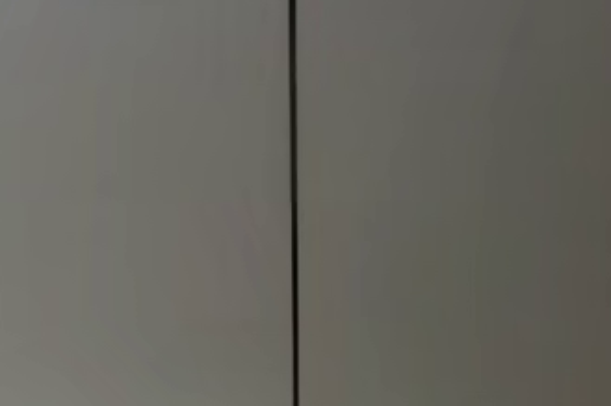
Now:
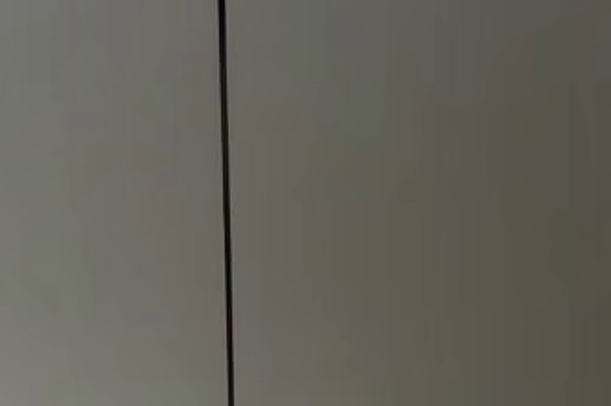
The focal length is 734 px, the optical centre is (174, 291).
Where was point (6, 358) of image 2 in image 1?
out of view
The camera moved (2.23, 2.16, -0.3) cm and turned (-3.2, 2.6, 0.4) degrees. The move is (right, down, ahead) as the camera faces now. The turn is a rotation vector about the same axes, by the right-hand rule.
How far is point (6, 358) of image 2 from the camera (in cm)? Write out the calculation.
In image 1: out of view, so can't triangulate
Depth ≈ 55.4 cm
